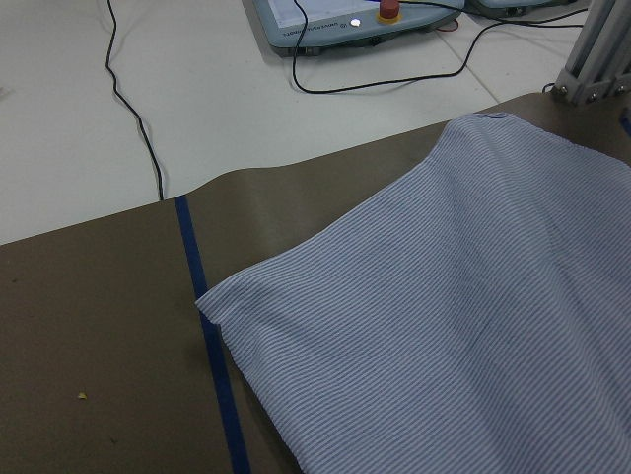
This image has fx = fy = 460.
In this photo, of point (357, 262) and point (443, 365), the more distant one is point (357, 262).
Seen from the camera, point (538, 146) lies at a depth of 0.40 m.
The distance of point (83, 267) from point (32, 223) is about 0.21 m.
